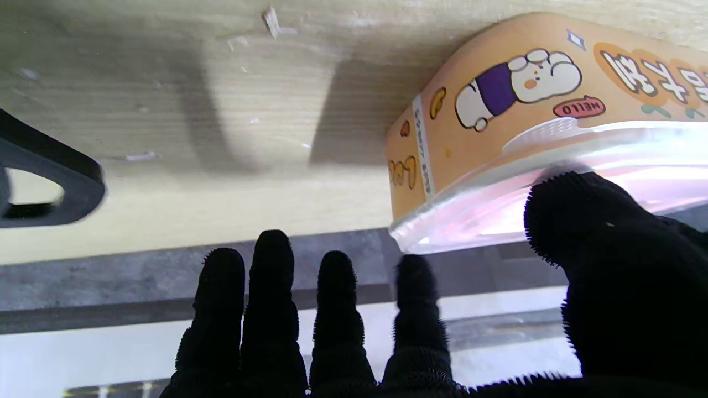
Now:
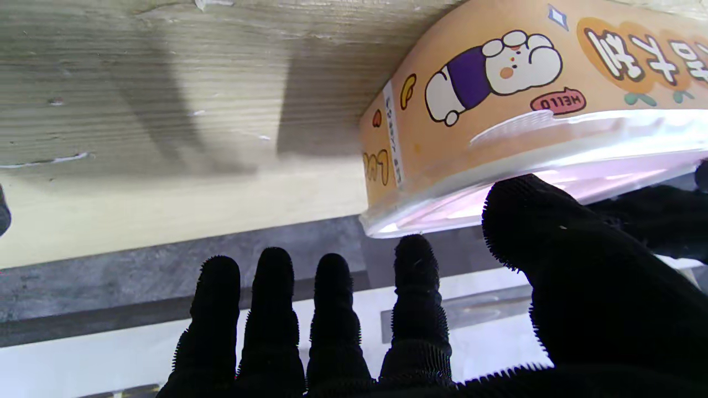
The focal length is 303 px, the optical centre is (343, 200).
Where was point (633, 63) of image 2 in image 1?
[646, 81]
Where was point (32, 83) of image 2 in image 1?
[129, 92]
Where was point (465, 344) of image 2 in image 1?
[487, 366]
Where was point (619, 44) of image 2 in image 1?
[633, 65]
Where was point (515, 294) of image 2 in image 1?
[541, 318]
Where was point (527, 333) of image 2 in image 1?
[552, 358]
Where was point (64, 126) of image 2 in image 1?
[144, 128]
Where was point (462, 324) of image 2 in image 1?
[485, 344]
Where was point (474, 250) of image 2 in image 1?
[500, 270]
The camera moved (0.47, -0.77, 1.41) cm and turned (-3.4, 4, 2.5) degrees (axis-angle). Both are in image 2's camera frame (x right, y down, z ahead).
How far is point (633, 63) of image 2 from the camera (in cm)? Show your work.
Same point in image 1: (646, 81)
Lens distortion: small
Corrected for the turn = (646, 81) rotated by (3.4, -4, -2.5) degrees = (608, 56)
Shift in x = 608 − 633 = -25 px
Pixels from centre = 608 − 343 = 265 px
Depth = (focal length × move right − pixels from centre × move ahead) / shift = (303 × 0.47 − 265 × 1.41) / (-25) = (142.41 − 373.65) / (-25) = -231.24 / (-25) = 9.2 cm
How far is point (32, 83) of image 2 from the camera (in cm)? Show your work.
Same point in image 1: (129, 92)
Lens distortion: too large to triangulate
Estimated depth ≈ 8.7 cm
